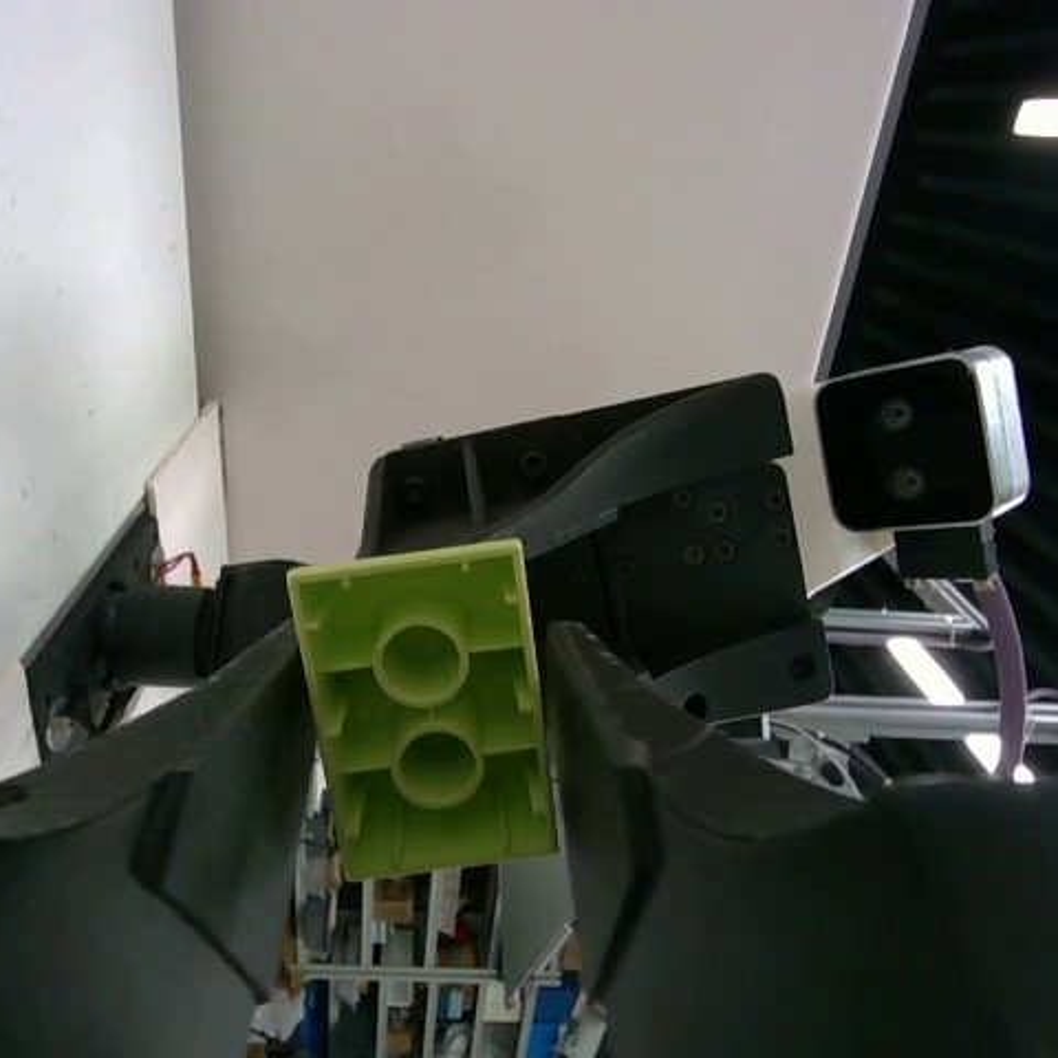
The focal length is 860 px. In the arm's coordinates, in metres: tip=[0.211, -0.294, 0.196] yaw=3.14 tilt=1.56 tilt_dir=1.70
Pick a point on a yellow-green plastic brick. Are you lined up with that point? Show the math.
Yellow-green plastic brick: pixel (415, 640)
Where the gripper would land if lowered straight down: left of the image
Error right in the image ≈ 0.013 m
Error up in the image ≈ 0.013 m
Image right, in the arm's axes = (cos(yaw), sin(yaw)) = (cos(3.14), sin(3.14)) = (-1.000, 0.002)
Image up, in the arm's axes = (-sin(yaw), cos(yaw)) = (-0.002, -1.000)
Move = error right × image right + error up × image up = 0.013 × (-1.000, 0.002) + 0.013 × (-0.002, -1.000) = (-0.013, -0.013) m
Goal = tip + move = (0.211, -0.294) + (-0.013, -0.013) = (0.198, -0.307) m
Length of the move = √((-0.013)² + (-0.013)²) = 0.018 m
Lined up (within 0.02 m)? 0.018 < 0.02, so yes
